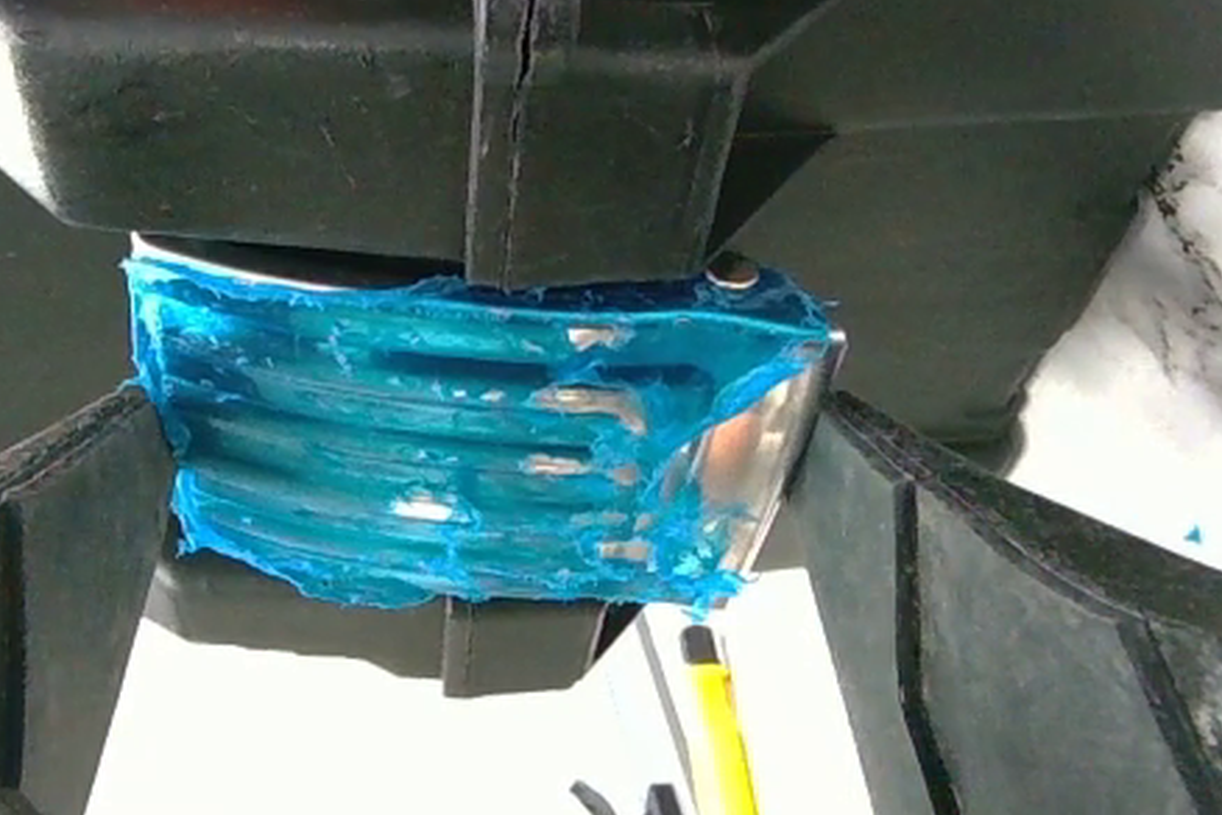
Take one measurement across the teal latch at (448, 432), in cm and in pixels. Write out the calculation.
Actual size ≈ 7.9 cm
Edges: (163, 419), (799, 450)
Apparent size = √((799 − 163)² + (450 − 419)²) = 637 px
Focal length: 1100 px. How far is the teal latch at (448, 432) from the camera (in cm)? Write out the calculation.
Distance from the camera = focal length × actual size / apparent size = 1100 × 7.9 / 637 = 13.6 cm
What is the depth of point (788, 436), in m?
0.13
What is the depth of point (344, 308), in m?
0.12
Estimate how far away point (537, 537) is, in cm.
14.4
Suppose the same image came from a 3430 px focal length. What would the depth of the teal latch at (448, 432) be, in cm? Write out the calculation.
Distance from the camera = focal length × actual size / apparent size = 3430 × 7.9 / 637 = 42.5 cm
